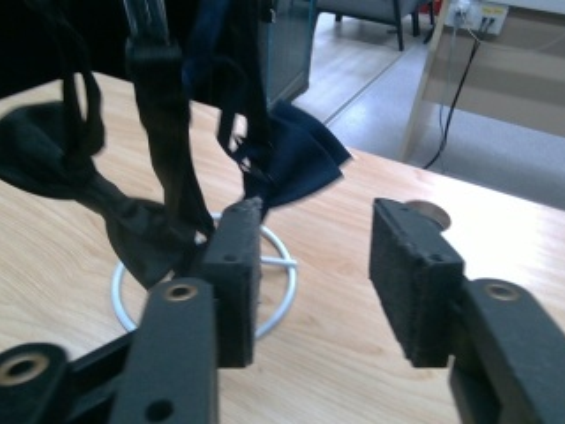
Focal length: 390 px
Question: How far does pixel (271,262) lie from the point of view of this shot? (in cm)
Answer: 30.6

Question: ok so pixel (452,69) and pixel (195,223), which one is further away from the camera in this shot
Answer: pixel (452,69)

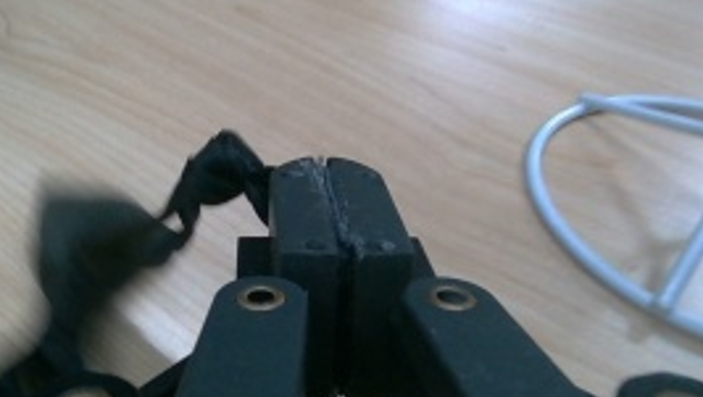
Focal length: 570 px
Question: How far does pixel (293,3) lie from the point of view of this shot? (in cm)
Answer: 33.3

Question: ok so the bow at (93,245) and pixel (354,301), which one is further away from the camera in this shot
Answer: bow at (93,245)

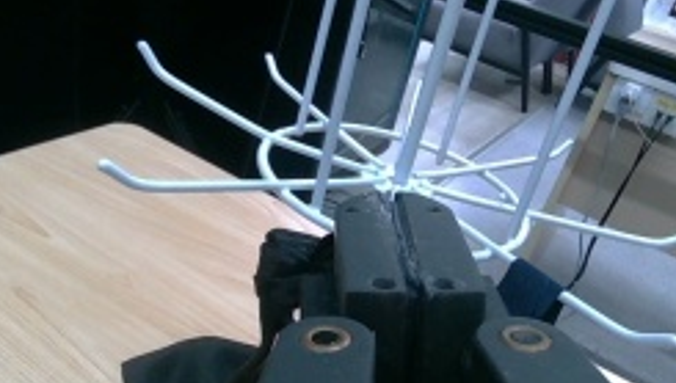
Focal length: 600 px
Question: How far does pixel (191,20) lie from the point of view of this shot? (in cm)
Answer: 143.3

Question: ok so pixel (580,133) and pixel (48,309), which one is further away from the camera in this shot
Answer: pixel (580,133)

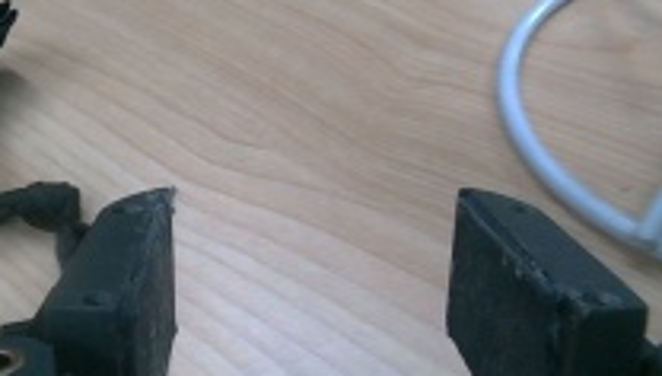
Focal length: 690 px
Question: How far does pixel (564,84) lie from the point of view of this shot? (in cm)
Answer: 20.4

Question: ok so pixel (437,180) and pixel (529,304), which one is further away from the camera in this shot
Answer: pixel (437,180)

